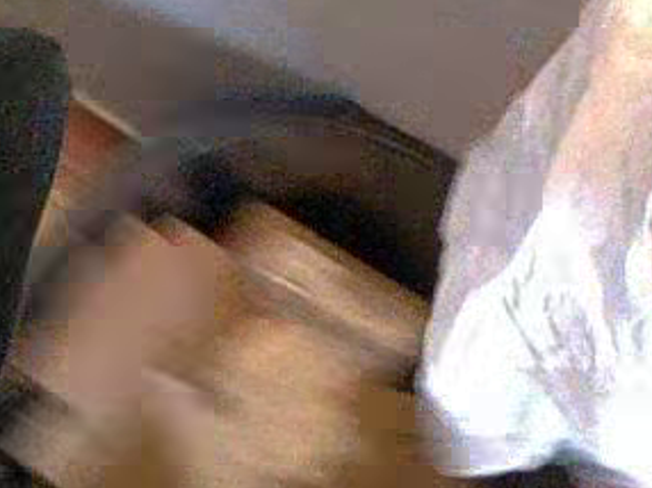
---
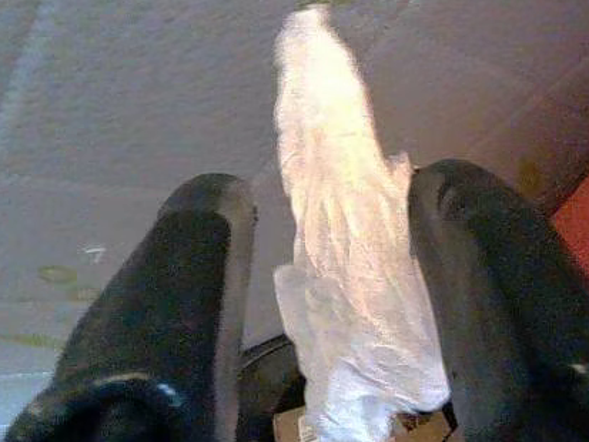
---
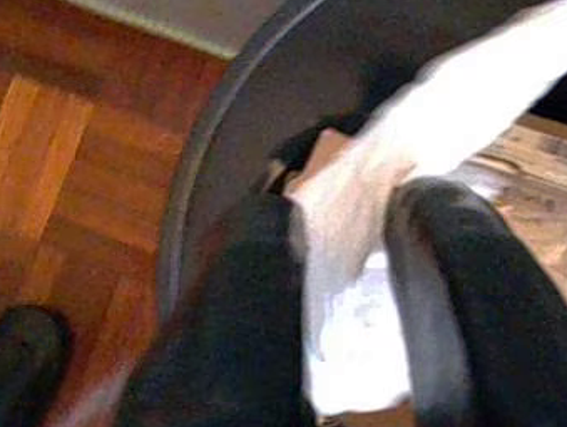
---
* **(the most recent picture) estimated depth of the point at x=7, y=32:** 65.4 cm.
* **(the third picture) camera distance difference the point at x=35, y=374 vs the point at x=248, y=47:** 32.0 cm.
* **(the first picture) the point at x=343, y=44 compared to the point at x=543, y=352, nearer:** The point at x=543, y=352.
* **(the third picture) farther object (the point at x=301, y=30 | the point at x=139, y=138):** The point at x=139, y=138.
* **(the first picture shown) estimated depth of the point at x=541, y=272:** 11.0 cm.
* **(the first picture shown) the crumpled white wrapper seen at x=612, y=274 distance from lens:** 10.4 cm.
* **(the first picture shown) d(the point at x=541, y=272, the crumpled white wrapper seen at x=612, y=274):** 0.9 cm.
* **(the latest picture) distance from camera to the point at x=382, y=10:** 29.5 cm.
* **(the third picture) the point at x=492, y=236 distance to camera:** 7.4 cm.
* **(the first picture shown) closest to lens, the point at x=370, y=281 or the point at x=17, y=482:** The point at x=17, y=482.
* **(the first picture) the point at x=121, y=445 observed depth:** 48.6 cm.
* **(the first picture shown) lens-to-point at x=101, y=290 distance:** 47.8 cm.
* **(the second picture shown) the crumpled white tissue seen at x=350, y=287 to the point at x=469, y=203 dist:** 4.0 cm.
